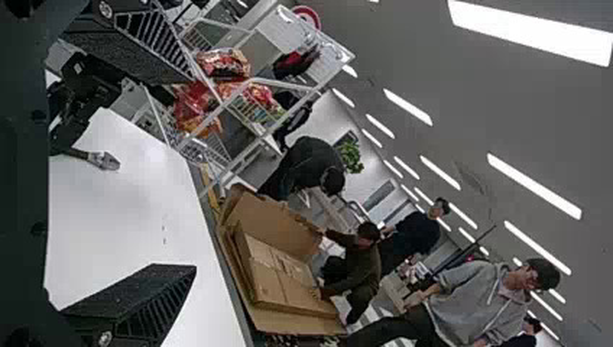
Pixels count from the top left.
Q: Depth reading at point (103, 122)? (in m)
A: 0.74 meters
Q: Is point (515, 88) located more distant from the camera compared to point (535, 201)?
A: no
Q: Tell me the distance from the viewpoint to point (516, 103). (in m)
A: 3.01 meters
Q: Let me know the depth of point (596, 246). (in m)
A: 3.71 meters
